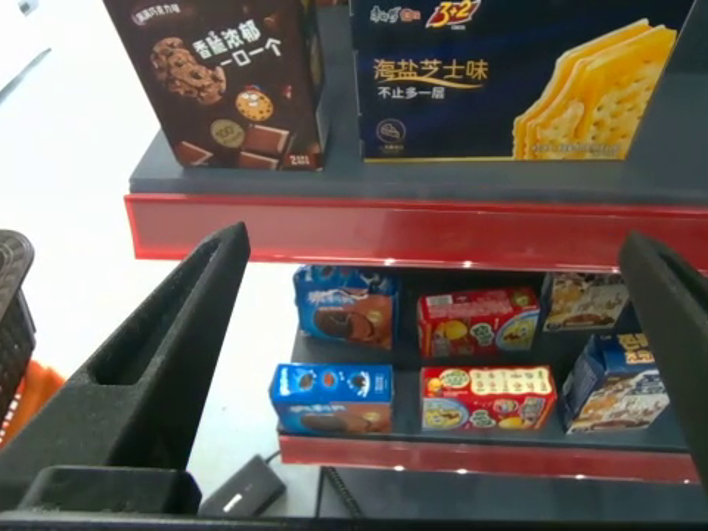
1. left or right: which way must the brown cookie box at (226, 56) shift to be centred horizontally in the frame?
right
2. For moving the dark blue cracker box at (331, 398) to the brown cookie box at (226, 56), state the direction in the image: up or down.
up
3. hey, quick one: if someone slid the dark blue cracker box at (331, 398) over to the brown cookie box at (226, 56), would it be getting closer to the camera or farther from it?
closer
